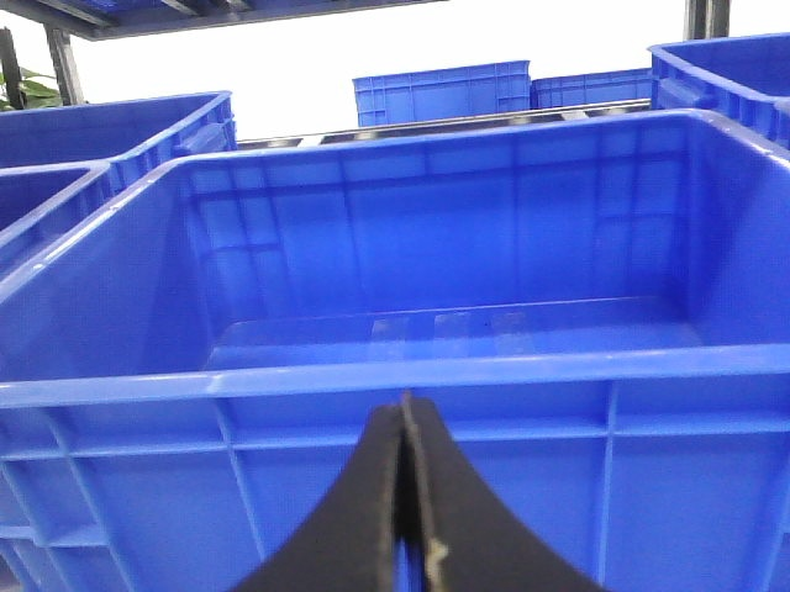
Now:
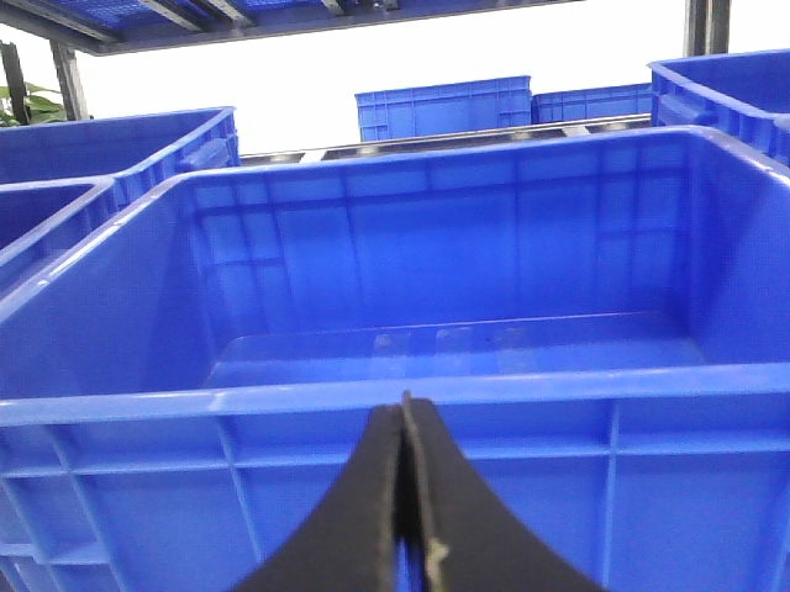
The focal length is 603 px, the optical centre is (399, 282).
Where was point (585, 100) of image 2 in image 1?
[584, 85]
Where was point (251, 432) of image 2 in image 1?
[249, 414]
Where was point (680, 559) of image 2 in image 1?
[677, 539]
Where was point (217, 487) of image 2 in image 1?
[216, 470]
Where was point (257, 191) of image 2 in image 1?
[254, 176]
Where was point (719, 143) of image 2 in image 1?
[718, 127]
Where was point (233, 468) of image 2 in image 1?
[232, 450]
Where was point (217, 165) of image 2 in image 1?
[214, 150]
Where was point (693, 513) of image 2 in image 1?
[690, 494]
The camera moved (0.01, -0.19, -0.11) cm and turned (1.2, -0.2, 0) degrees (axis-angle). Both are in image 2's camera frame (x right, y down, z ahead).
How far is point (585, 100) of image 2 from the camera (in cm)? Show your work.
Same point in image 1: (584, 85)
Lens distortion: small
With the camera's turn undone = (584, 85) rotated by (-1.2, 0.2, 0) degrees = (585, 99)
Shift in y = 99 - 100 = -1 px, too small to triangulate
Depth ≈ 162.9 cm
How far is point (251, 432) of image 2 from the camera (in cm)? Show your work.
Same point in image 1: (249, 414)
Lens distortion: small
With the camera's turn undone = (249, 414) rotated by (-1.2, 0.2, 0) degrees = (251, 427)
Shift in y = 427 - 432 = -5 px, too small to triangulate
Depth ≈ 21.9 cm
